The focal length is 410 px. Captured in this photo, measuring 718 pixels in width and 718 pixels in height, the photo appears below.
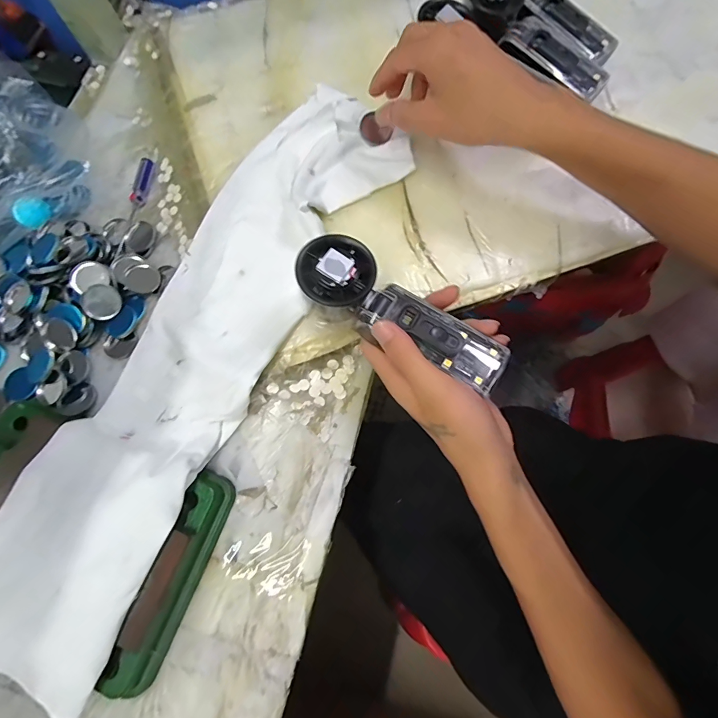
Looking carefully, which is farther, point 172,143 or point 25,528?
point 172,143

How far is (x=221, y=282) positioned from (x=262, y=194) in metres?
0.094

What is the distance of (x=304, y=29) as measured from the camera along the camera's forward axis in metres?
0.452

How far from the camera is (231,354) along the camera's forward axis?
0.327m

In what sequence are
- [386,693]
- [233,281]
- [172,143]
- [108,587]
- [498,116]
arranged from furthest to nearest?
[386,693] → [172,143] → [233,281] → [498,116] → [108,587]

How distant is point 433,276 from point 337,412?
147 millimetres

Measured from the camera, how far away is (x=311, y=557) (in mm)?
314

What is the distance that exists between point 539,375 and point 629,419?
23.0cm

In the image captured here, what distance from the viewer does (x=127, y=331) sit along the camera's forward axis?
0.372 m

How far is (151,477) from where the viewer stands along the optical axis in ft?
0.951

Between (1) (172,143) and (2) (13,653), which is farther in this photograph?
(1) (172,143)

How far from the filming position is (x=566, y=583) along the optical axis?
0.272 metres

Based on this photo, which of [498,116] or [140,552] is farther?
[498,116]

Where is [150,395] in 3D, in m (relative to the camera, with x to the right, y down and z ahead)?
(-0.180, 0.032, 0.348)

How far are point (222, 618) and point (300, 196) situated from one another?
34.1 cm

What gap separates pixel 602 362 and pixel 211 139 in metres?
0.927

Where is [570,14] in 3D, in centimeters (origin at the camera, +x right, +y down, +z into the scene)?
(21.0, -34.2, 40.3)

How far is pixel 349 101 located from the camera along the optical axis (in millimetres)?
407

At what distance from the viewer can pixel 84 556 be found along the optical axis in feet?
0.887

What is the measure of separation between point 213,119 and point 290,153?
0.349 ft

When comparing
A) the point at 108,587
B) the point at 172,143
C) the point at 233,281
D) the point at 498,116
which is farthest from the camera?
the point at 172,143

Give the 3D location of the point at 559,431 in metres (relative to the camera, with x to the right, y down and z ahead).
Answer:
(0.225, 0.081, 0.454)

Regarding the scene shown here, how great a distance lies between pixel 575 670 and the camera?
0.267 meters
